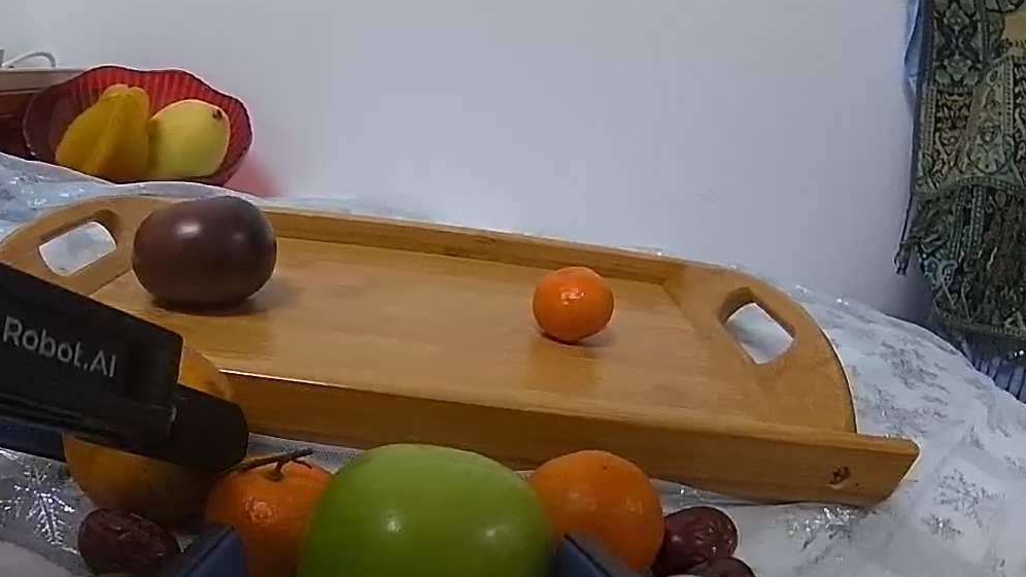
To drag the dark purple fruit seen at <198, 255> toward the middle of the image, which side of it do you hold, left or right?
right

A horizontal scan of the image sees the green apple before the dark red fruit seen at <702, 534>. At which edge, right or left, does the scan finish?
right

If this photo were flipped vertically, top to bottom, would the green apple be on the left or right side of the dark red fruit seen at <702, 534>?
left

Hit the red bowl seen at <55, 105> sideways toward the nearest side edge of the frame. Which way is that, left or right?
left

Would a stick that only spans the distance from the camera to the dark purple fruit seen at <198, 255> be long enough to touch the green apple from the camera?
yes

